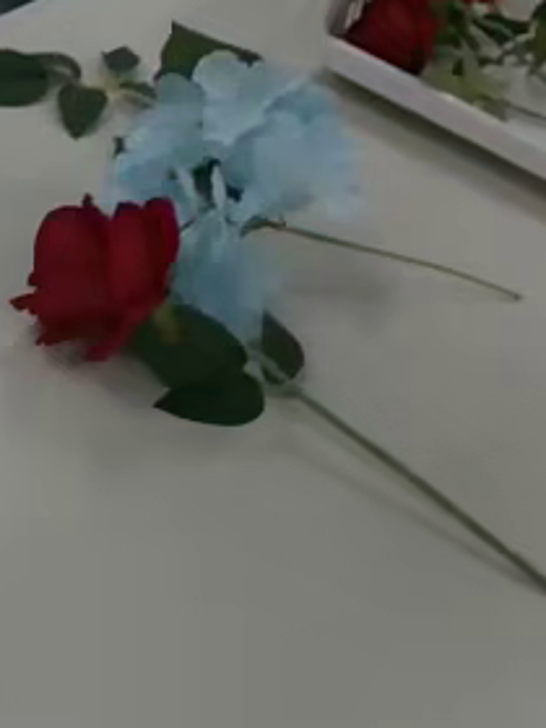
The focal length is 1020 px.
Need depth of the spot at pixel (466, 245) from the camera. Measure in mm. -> 717 mm
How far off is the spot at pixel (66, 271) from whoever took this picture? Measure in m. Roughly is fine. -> 0.48 m
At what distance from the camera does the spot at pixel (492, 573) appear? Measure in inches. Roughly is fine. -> 20 in
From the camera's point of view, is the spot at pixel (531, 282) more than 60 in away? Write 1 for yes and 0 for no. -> 0
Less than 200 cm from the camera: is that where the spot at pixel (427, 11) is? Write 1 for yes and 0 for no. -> 1
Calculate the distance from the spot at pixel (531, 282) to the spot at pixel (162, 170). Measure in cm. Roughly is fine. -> 29 cm
